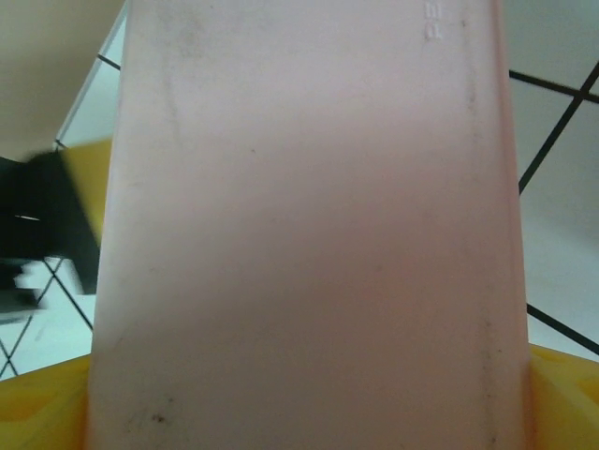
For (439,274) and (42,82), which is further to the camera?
(42,82)

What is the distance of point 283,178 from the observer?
0.070 metres

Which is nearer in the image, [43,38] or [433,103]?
[433,103]

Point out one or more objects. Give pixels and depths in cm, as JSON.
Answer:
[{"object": "flat pink case", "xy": [309, 226], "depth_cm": 6.8}]

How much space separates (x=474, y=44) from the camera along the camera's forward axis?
71 millimetres

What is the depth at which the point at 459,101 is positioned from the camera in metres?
0.069

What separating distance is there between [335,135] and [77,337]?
33.8cm

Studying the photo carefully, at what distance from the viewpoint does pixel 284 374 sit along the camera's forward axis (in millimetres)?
65

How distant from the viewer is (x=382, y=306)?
0.065 meters

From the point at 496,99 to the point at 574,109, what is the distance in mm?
144

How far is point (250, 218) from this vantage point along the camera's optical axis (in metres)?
0.069

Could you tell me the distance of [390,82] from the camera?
0.070 meters

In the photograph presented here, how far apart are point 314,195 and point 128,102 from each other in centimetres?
4.2

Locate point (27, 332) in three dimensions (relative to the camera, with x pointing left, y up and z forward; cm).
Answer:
(26.4, -10.0, 35.6)

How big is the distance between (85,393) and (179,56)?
6.8 centimetres

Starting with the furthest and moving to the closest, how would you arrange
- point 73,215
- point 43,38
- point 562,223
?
point 43,38 > point 562,223 > point 73,215

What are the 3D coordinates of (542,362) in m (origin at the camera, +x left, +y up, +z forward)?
(-0.045, -0.025, 0.067)

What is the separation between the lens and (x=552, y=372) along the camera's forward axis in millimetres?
64
